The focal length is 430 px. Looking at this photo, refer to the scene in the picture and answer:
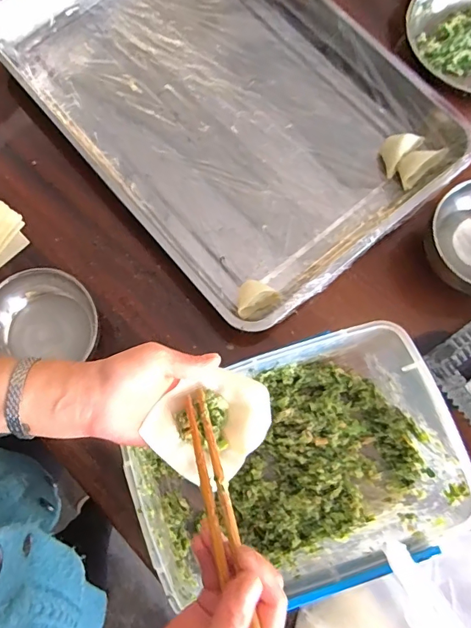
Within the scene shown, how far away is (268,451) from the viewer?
50.4 centimetres

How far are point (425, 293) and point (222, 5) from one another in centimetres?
51.7

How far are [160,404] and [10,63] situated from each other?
0.545 metres

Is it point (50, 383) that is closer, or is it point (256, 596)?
point (256, 596)

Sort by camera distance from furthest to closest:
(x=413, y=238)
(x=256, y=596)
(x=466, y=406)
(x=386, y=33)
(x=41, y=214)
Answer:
(x=386, y=33) → (x=413, y=238) → (x=41, y=214) → (x=466, y=406) → (x=256, y=596)

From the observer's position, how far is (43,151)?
1.974 feet

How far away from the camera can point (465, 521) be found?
0.415m

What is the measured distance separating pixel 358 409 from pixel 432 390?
0.100 meters

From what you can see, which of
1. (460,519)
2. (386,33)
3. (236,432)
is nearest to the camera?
(236,432)

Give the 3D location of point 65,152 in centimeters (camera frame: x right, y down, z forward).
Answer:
(-23.8, -21.8, 59.3)

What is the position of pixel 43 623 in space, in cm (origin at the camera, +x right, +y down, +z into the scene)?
(-16.6, 26.8, 33.2)

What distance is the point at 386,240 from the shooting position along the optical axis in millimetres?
642

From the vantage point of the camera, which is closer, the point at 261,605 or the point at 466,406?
the point at 261,605

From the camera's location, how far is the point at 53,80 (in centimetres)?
62.8

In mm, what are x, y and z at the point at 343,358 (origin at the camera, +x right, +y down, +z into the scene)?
(126, 58, 545)

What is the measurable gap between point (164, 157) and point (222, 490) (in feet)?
1.549

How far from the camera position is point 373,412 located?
1.723ft

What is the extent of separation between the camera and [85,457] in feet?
1.617

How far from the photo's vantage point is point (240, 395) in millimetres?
343

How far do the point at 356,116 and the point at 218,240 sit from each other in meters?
0.261

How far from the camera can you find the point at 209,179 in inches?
23.99

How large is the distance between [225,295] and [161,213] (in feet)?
0.475

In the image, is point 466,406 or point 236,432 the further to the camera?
point 466,406
